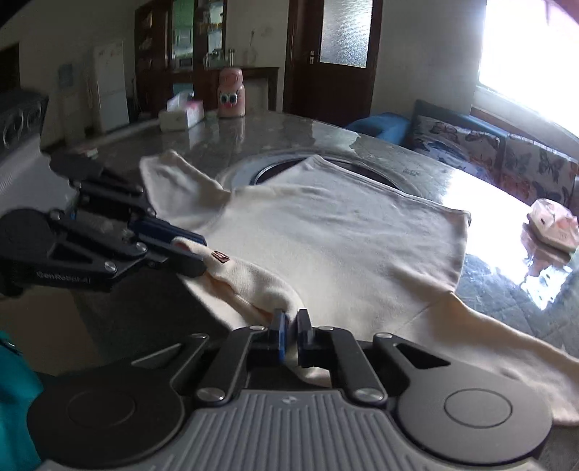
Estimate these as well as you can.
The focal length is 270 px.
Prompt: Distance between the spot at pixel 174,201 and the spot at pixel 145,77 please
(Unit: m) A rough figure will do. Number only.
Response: 4.49

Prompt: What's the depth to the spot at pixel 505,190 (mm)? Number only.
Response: 1296

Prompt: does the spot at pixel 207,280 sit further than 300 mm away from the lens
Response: No.

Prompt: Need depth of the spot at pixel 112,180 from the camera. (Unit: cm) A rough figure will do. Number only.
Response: 17

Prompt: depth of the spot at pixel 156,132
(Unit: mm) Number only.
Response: 604

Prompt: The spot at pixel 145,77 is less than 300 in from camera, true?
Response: Yes.

